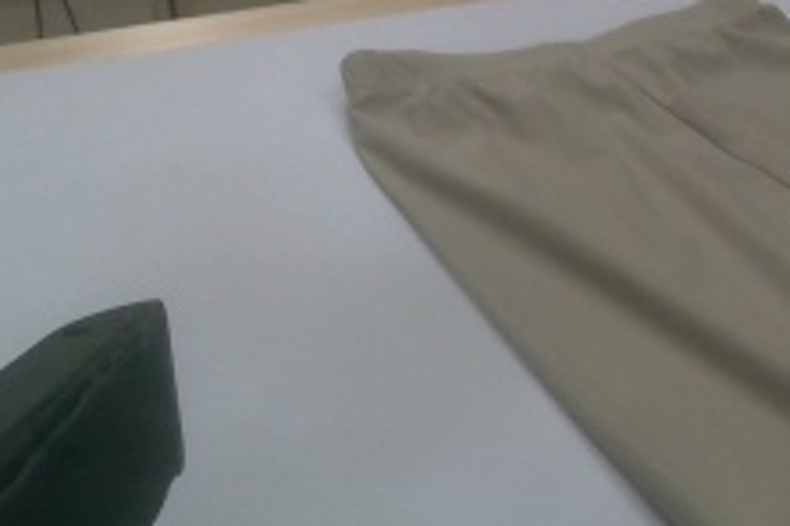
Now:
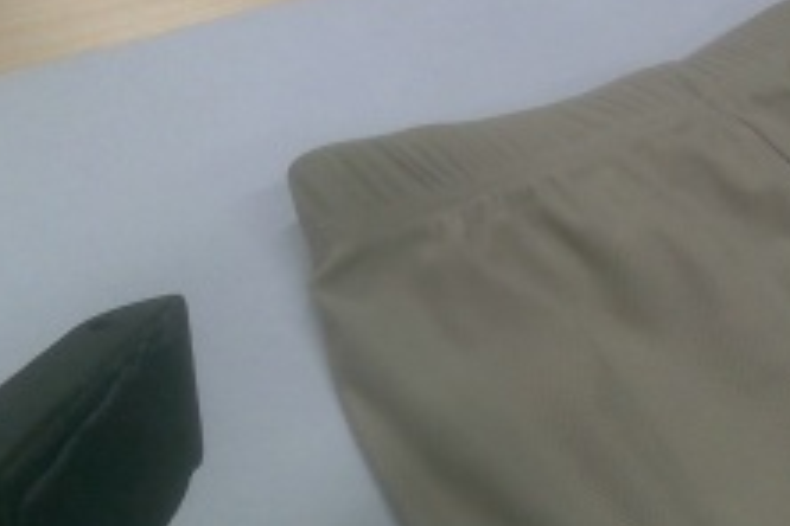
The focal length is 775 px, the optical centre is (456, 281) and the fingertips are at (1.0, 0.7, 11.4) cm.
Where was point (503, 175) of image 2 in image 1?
[455, 73]
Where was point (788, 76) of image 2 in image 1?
[637, 44]
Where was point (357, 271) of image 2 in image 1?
[373, 104]
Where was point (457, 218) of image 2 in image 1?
[426, 86]
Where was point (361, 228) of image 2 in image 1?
[375, 85]
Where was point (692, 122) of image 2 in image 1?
[570, 60]
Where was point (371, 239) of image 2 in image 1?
[381, 90]
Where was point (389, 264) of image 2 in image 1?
[389, 103]
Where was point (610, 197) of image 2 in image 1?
[515, 86]
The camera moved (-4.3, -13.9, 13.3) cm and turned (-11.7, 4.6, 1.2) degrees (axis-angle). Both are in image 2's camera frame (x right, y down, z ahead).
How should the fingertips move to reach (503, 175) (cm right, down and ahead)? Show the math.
Same point in image 1: (455, 73)
Lens distortion: small
Without the rotation = (455, 73) rotated by (11.7, -4.6, -1.2) degrees = (383, -110)
Shift in y = -110 − 175 = -285 px
Pixels from centre = -110 − 281 = -391 px
Depth = (focal length × move down − pixels from centre × move ahead) ÷ shift = (775 × (-13.9) − (-391) × 13.3) ÷ (-285) = (-10772.5 − (-5200.3)) ÷ (-285) = -5572.2 ÷ (-285) = 19.6 cm
Right of the camera = (x − centre x) × depth ÷ focal length = (503 − 456) × 19.6 ÷ 775 = 1.2 cm
Down from the camera = (y − centre y) × depth ÷ focal length = (175 − 281) × 19.6 ÷ 775 = -2.7 cm
Offset = (right, down, depth) − fingertips = (1.2, -2.7, 19.6) − (1.0, 0.7, 11.4) = (0.2, -3.4, 8.2) cm
Between the fingers? no
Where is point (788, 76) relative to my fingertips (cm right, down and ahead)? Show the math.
Same point in image 1: (637, 44)
Lens distortion: small
Without the rotation = (637, 44) rotated by (11.7, -4.6, -1.2) degrees = (578, -141)
Shift in y = -141 − 76 = -217 px
Pixels from centre = -141 − 281 = -422 px
Depth = (focal length × move down − pixels from centre × move ahead) ÷ shift = (775 × (-13.9) − (-422) × 13.3) ÷ (-217) = (-10772.5 − (-5612.6)) ÷ (-217) = -5159.9 ÷ (-217) = 23.8 cm
Right of the camera = (x − centre x) × depth ÷ focal length = (788 − 456) × 23.8 ÷ 775 = 10.2 cm
Down from the camera = (y − centre y) × depth ÷ focal length = (76 − 281) × 23.8 ÷ 775 = -6.3 cm
Offset = (right, down, depth) − fingertips = (10.2, -6.3, 23.8) − (1.0, 0.7, 11.4) = (9.2, -7.0, 12.4) cm
Between the fingers? no
